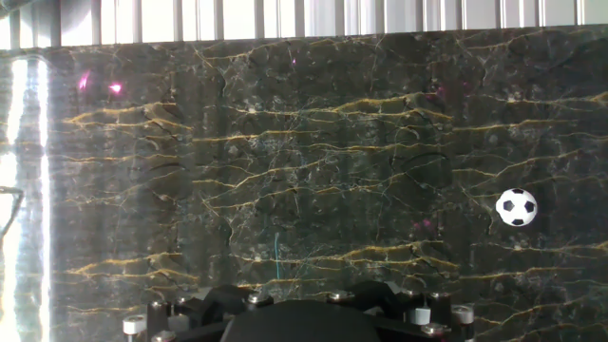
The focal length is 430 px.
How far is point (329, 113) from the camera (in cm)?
42.7
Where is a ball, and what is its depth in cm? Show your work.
Pixel: (516, 203)
Edges: (516, 188), (516, 225)
Span in pixels = 225 - 188 = 37 px
Physical span ≈ 3.4 cm
Depth = focal length × physical span / span in pixels = 430 × 3.4 / 37 = 39.5 cm
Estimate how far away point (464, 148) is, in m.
0.429
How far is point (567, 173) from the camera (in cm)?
43.2
